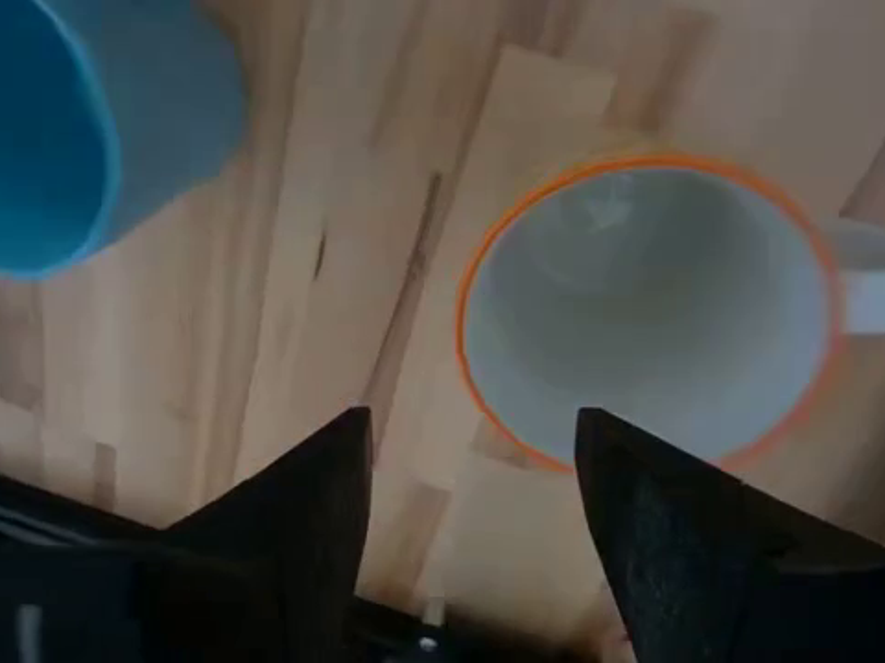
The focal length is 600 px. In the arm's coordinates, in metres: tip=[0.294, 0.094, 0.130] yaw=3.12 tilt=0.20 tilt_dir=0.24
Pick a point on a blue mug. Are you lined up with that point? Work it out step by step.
Blue mug: pixel (4, 111)
Where the gripper would land: (526, 249)
Offset right in the image ≈ -0.174 m
Offset up in the image ≈ 0.053 m
Image right, in the arm's axes = (cos(yaw), sin(yaw)) = (cos(3.12), sin(3.12)) = (-1.000, 0.022)
Image up, in the arm's axes = (-sin(yaw), cos(yaw)) = (-0.022, -1.000)
Move = offset right · image right + offset up · image up = -0.174 · (-1.000, 0.022) + 0.053 · (-0.022, -1.000) = (0.173, -0.057) m
New position = tip + move = (0.294, 0.094) + (0.173, -0.057) = (0.467, 0.037) m
Length of the move = √(0.173² + (-0.057)²) = 0.182 m
Lined up (within 0.02 m)? 0.182 ≥ 0.02, so no
